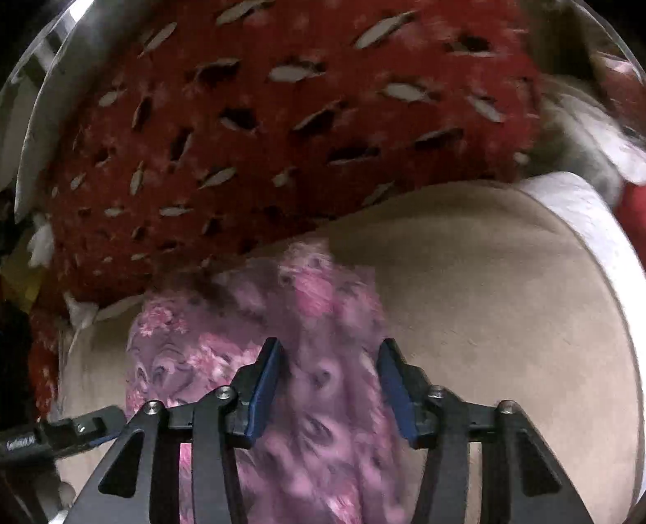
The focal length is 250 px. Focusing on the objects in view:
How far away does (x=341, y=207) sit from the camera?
27.7 cm

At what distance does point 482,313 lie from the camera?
12.3 cm

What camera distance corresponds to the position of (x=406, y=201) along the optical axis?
0.203m

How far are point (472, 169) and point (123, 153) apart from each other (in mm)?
383

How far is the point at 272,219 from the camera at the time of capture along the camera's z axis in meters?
0.291

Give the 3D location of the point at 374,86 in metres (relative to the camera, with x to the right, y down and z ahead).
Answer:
(0.042, -0.147, 0.172)

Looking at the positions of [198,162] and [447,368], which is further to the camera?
[198,162]

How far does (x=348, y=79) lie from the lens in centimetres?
16.8

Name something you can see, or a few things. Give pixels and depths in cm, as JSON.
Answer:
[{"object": "beige blanket", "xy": [487, 305], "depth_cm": 12.4}, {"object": "red cushion", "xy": [281, 140], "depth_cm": 21.3}, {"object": "garment", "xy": [190, 358], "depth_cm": 14.0}]

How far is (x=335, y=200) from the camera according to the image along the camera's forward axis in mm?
270

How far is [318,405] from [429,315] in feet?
0.268

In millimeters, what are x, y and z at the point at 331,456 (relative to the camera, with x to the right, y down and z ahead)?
(4, 86, 88)

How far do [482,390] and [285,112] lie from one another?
0.245m

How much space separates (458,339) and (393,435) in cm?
6.3

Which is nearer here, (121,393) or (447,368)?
(447,368)

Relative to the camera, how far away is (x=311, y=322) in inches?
5.09

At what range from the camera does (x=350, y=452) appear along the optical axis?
0.089 metres

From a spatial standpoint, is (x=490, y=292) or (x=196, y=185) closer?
(x=490, y=292)
